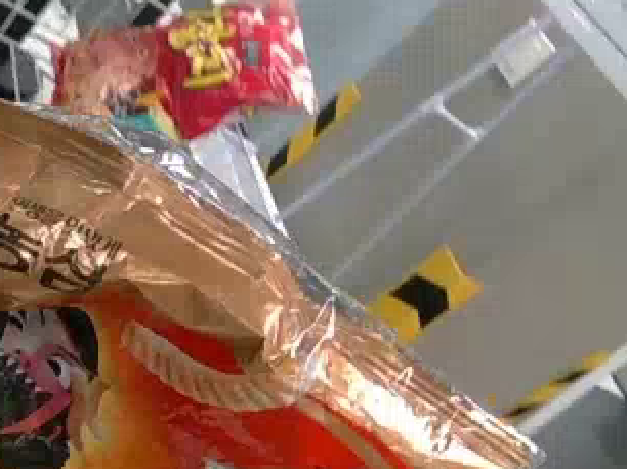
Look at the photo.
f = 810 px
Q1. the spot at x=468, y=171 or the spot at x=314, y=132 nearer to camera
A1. The spot at x=468, y=171.

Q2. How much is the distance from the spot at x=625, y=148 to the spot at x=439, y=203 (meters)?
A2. 0.43 metres.

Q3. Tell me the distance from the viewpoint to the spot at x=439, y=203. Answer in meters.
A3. 1.86 metres.

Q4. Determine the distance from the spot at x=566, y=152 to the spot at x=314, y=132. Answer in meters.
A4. 0.77 metres.

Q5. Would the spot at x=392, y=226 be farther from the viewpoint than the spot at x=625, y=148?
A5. Yes.

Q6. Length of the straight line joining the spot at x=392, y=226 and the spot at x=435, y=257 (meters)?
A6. 0.18 metres.

